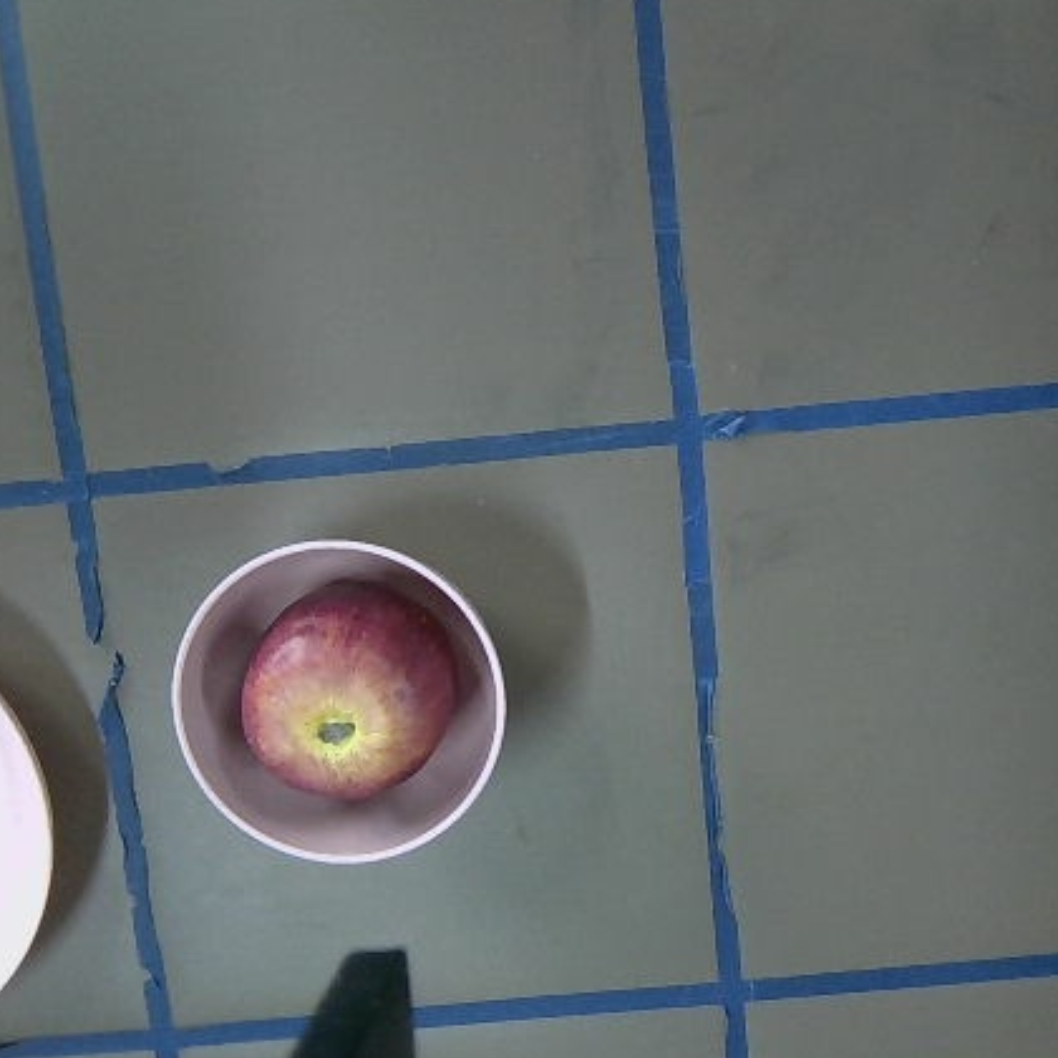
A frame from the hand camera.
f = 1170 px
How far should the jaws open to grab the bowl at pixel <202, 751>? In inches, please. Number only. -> 4.7
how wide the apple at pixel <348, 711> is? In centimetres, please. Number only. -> 7.2
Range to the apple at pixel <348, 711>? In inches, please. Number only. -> 16.0
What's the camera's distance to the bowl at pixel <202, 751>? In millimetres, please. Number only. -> 429
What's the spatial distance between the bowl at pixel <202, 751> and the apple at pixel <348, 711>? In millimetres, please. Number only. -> 66
